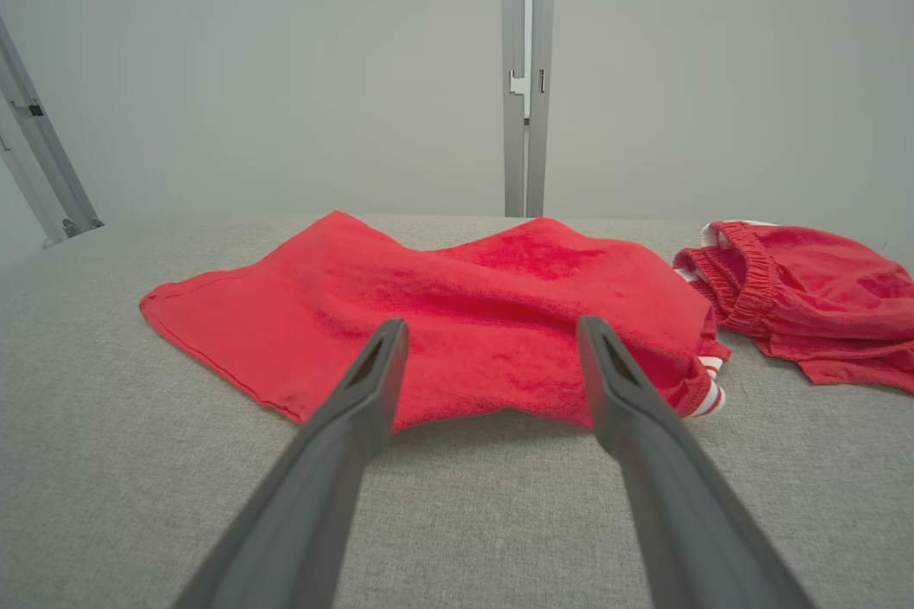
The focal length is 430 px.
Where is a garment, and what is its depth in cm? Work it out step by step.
Location: (274, 320)
Endpoints: (142, 313), (715, 331)
Span in the image = sqrt((715 - 142)^2 + (331 - 313)^2) = 573 px
True span: about 42.8 cm
Distance from the camera = focal length * true span / span in the image = 430 * 42.8 / 573 = 32.1 cm
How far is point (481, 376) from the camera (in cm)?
22.4
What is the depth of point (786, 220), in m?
0.76
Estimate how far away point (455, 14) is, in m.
0.67
